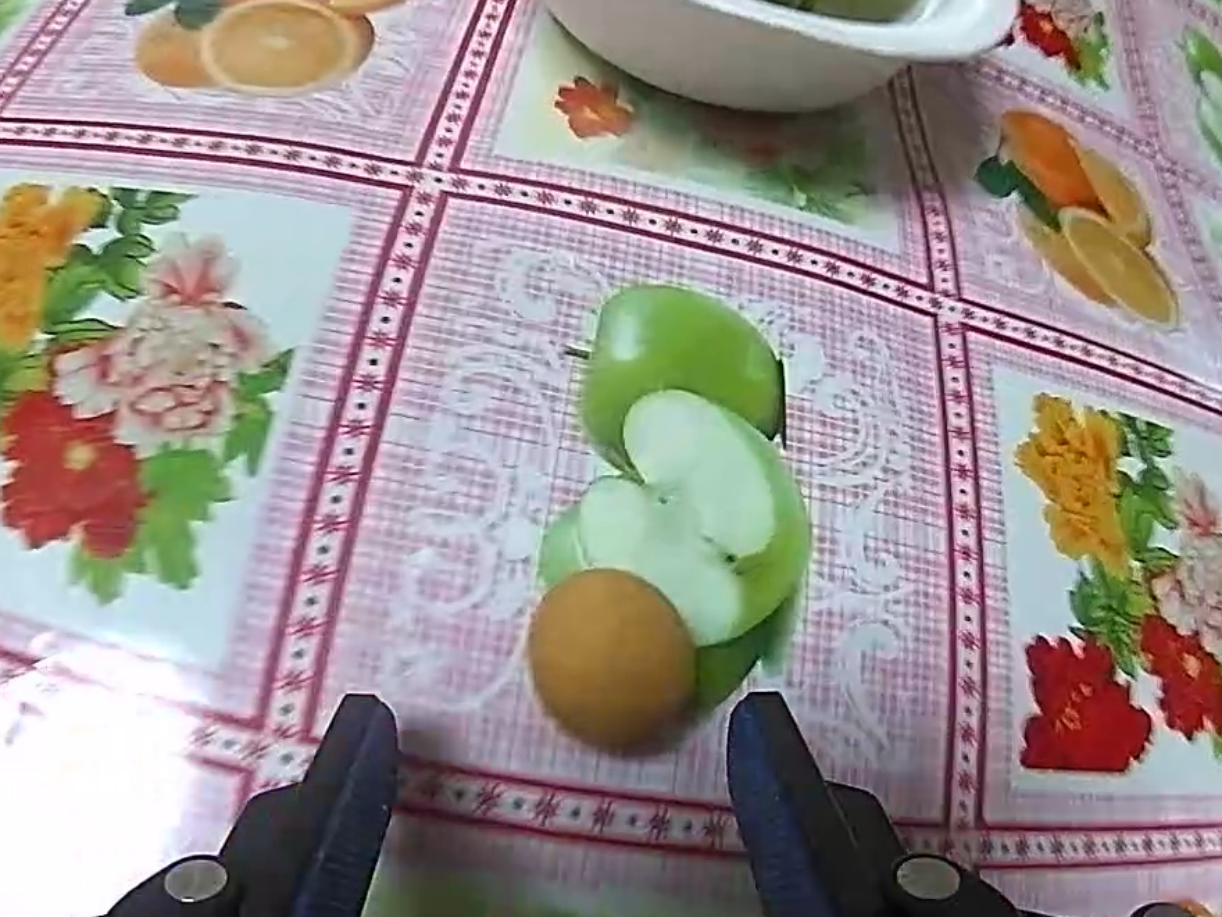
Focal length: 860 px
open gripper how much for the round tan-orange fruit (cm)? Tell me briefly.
Probably around 2.6 centimeters.
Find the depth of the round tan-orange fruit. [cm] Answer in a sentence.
I'd say 12.3 centimeters.
